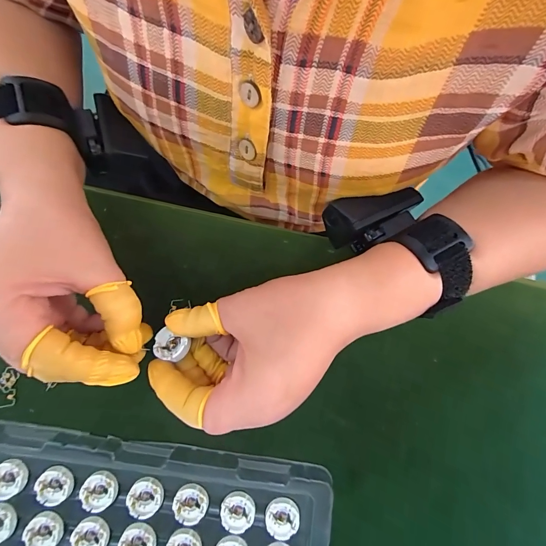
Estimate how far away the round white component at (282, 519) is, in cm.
21.3
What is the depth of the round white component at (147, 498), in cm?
21.6
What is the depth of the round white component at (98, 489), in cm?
21.6
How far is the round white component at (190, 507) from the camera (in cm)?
21.6
